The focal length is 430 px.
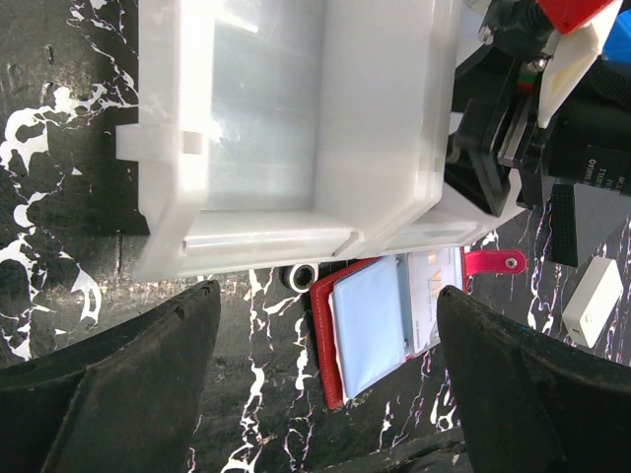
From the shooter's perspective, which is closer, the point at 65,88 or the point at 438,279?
the point at 65,88

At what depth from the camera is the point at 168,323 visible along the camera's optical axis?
0.349 ft

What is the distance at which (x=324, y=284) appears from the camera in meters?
0.276

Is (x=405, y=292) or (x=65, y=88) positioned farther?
(x=405, y=292)

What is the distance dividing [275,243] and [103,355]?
0.120m

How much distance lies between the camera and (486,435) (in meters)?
0.100

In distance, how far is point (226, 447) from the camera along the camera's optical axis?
26.6 centimetres

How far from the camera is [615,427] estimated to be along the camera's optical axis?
5.4 centimetres

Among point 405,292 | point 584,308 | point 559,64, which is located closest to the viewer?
point 559,64

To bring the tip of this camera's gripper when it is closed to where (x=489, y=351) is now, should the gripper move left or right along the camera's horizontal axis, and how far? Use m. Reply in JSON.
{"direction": "right", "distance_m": 0.037}

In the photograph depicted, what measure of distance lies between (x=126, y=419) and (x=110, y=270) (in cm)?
14.2

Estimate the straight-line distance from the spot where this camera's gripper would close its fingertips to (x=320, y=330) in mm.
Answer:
142

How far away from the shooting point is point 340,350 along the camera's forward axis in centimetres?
29.2

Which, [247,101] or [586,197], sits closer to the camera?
[247,101]

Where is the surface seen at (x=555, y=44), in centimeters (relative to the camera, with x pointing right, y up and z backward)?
(9.0, 7.2, -15.5)

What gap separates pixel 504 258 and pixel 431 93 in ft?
0.729

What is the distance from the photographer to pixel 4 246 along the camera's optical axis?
0.186 metres

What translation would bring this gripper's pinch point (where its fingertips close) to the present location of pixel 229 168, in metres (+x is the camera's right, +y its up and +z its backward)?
(-0.051, 0.056, -0.086)

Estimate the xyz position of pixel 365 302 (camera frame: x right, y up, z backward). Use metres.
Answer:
(0.035, -0.046, -0.297)

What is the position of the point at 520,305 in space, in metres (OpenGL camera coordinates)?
(0.220, -0.075, -0.446)

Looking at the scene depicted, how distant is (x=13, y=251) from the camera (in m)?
0.188

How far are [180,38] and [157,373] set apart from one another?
0.299 feet

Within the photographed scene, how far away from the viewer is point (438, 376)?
1.255 ft

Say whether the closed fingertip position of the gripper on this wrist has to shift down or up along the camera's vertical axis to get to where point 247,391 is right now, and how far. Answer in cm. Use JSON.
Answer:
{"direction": "down", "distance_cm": 7.8}

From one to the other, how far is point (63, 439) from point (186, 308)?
0.055 metres

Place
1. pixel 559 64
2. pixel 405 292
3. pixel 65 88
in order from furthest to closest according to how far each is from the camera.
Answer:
pixel 405 292, pixel 65 88, pixel 559 64

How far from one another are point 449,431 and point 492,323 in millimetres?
362
